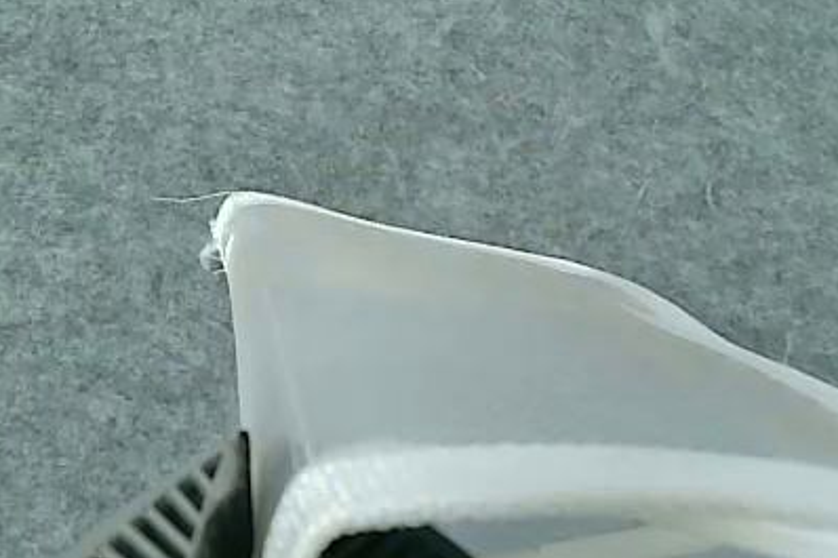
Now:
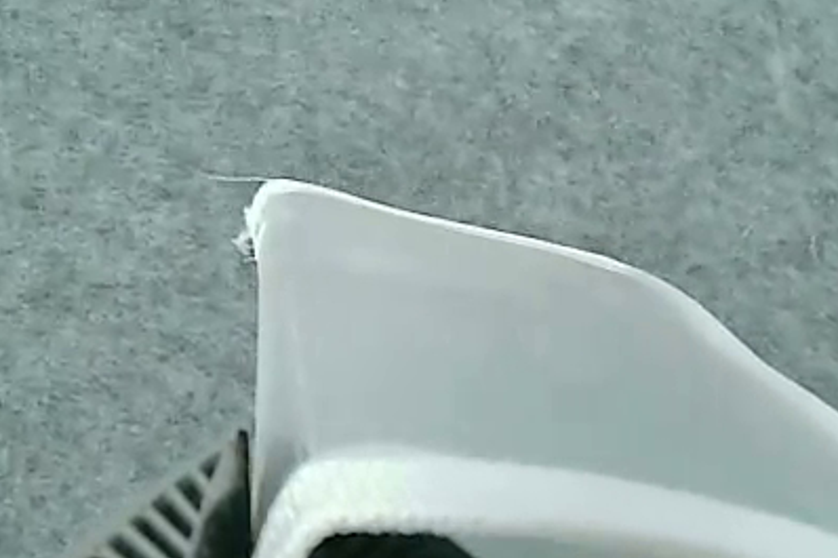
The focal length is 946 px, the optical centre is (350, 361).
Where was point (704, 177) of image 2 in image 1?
[596, 142]
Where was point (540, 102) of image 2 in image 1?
[427, 90]
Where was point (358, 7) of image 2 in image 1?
[240, 20]
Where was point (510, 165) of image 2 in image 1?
[405, 155]
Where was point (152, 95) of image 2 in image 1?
[44, 133]
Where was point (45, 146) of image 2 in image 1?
out of view
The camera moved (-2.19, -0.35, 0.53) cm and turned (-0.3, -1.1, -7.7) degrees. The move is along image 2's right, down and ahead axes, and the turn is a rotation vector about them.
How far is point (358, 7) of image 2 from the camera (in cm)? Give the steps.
Match in image 1: (240, 20)
Lens distortion: small
Without the rotation = (240, 20) rotated by (0.3, 1.1, 7.7) degrees = (305, 4)
Disparity in x = 305 - 358 = -53 px
Pixels from centre = 305 - 350 = -45 px
Depth = (focal length * move right - pixels from centre * move ahead) / disparity = (946 * (-2.19) - (-45) * 0.53) / (-53) = (-2071.74 - (-23.85)) / (-53) = -2047.89 / (-53) = 38.6 cm
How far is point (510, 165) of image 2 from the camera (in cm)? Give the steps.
Match in image 1: (405, 155)
Lens distortion: small
Without the rotation = (405, 155) rotated by (0.3, 1.1, 7.7) degrees = (451, 160)
Disparity in x = 451 - 510 = -59 px
Pixels from centre = 451 - 350 = 101 px
Depth = (focal length * move right - pixels from centre * move ahead) / disparity = (946 * (-2.19) - 101 * 0.53) / (-59) = (-2071.74 - 53.53) / (-59) = -2125.27 / (-59) = 36.0 cm
